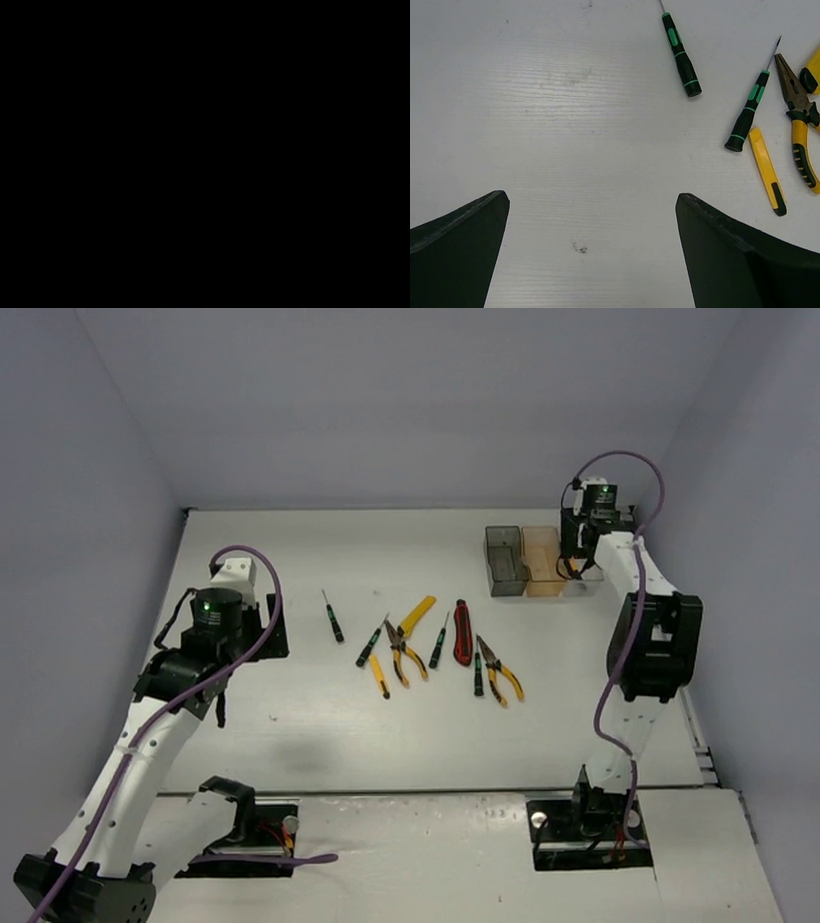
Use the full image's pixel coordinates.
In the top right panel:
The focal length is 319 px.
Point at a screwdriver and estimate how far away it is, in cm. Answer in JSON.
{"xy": [681, 51], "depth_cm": 34.6}
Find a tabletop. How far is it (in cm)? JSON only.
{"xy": [510, 84], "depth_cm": 34.9}
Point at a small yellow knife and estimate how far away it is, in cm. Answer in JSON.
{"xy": [769, 172], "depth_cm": 34.7}
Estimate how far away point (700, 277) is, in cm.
11.7
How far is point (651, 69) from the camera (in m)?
0.355
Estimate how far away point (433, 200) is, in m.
0.341
